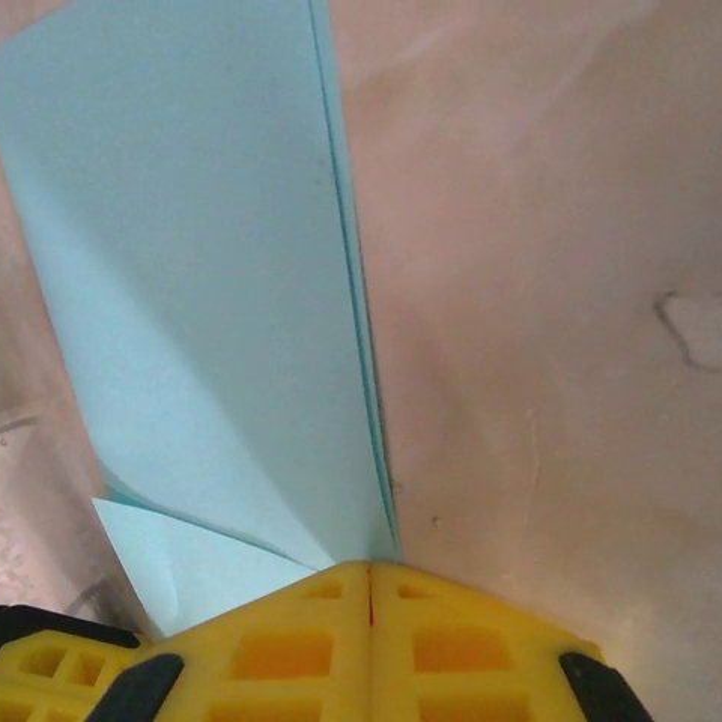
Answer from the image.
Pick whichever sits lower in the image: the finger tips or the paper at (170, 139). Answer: In the image, the finger tips appear lower than the paper at (170, 139).
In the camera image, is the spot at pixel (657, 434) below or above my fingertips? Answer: In the camera image, the spot at pixel (657, 434) is above the fingertips.
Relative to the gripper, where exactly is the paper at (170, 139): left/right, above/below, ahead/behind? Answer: The move is 1.2 in left, 2.5 in up and 1.2 in forward.
